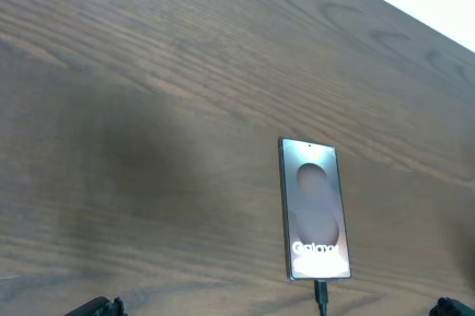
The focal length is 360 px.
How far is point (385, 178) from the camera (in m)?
0.48
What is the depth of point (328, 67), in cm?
50.3
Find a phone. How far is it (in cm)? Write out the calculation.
Position in the image: (310, 177)
Edges: (309, 142), (319, 278)
Size in the image = sqrt((319 - 309)^2 + (278 - 142)^2) = 136 px
Actual size: about 15.9 cm
Depth = focal length * actual size / size in the image = 360 * 15.9 / 136 = 42.1 cm
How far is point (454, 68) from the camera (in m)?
0.69
